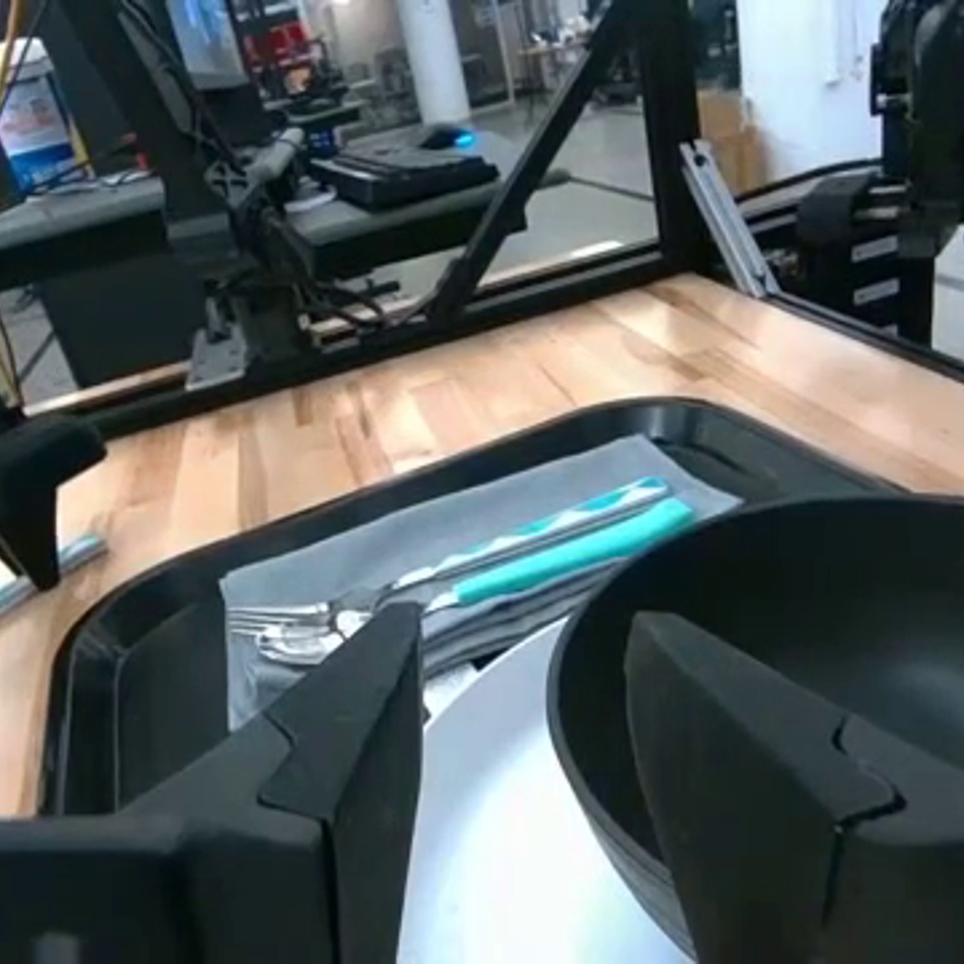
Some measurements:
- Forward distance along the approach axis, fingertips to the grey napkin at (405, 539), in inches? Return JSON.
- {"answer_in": 11.7}
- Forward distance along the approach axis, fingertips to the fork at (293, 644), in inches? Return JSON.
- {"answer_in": 9.0}
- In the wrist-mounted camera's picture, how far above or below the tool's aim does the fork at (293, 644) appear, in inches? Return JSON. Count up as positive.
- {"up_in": -5.2}
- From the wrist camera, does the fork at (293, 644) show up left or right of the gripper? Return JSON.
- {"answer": "left"}
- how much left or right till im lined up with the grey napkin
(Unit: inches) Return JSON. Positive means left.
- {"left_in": 1.2}
